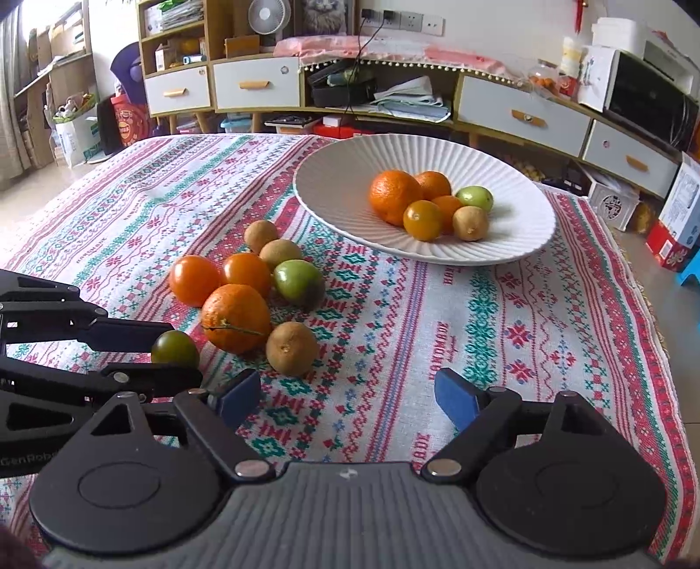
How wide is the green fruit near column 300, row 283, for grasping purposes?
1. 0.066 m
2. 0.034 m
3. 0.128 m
2
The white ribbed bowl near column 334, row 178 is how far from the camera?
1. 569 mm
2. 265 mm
2
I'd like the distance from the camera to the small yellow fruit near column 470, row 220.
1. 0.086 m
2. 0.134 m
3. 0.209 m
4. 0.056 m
3
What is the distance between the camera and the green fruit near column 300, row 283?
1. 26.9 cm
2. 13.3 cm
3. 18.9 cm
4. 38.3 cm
3
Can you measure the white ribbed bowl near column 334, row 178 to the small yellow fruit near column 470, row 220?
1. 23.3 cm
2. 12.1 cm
2
